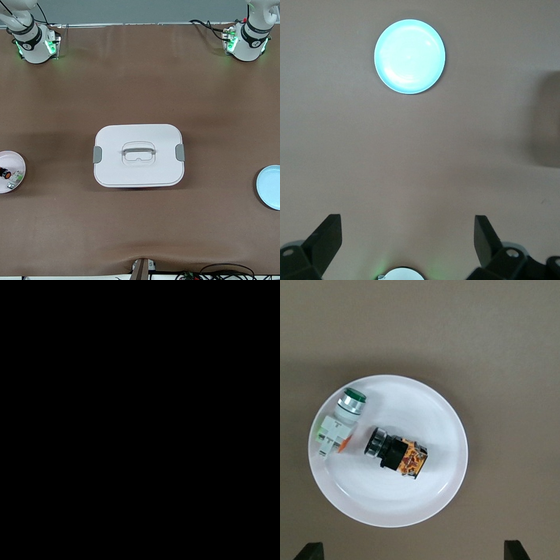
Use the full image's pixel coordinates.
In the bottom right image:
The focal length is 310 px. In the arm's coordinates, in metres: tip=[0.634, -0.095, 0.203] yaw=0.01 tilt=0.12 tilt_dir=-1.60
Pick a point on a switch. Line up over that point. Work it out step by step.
Switch: at (397, 452)
Spot straight below the gripper: (423, 450)
Offset right in the picture ~ -0.029 m
Offset up in the picture ~ 0.000 m
Picture right, in the arm's axes = (cos(yaw), sin(yaw)) = (cos(0.01), sin(0.01)) = (1.000, 0.010)
Picture up, in the arm's axes = (-sin(yaw), cos(yaw)) = (-0.010, 1.000)
Move = offset right * picture right + offset up * picture up = -0.029 * (1.000, 0.010) + 0.000 * (-0.010, 1.000) = (-0.029, 0.000) m
New position = tip + move = (0.634, -0.095) + (-0.029, 0.000) = (0.605, -0.095) m
Distance to move = sqrt((-0.029)**2 + 0.000**2) = 0.029 m
Already lined up (within 0.02 m)? 0.029 >= 0.02, so no
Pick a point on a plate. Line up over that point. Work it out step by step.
Plate: at (378, 498)
Spot straight below the gripper: (423, 450)
Offset right in the picture ~ -0.059 m
Offset up in the picture ~ -0.068 m
Picture right, in the arm's axes = (cos(yaw), sin(yaw)) = (cos(0.01), sin(0.01)) = (1.000, 0.010)
Picture up, in the arm's axes = (-sin(yaw), cos(yaw)) = (-0.010, 1.000)
Move = offset right * picture right + offset up * picture up = -0.059 * (1.000, 0.010) + (-0.068) * (-0.010, 1.000) = (-0.058, -0.069) m
New position = tip + move = (0.634, -0.095) + (-0.058, -0.069) = (0.576, -0.164) m
Distance to move = sqrt((-0.058)**2 + (-0.069)**2) = 0.090 m
Already lined up (within 0.02 m)? 0.090 >= 0.02, so no
